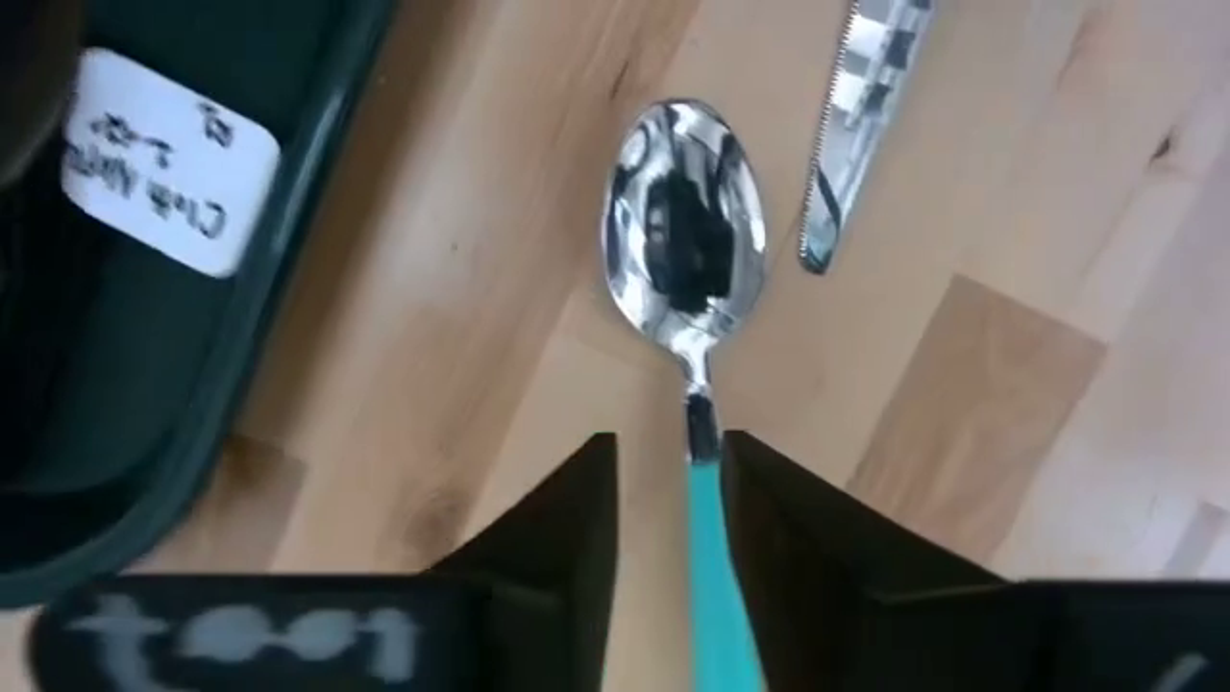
The breadth of the white tag is about 0.050 metres.
The white tag appears at a camera distance of 0.145 metres.
Measured in 3D, the distance from the white tag near (x=168, y=170) to the spoon near (x=685, y=220) is 0.122 metres.
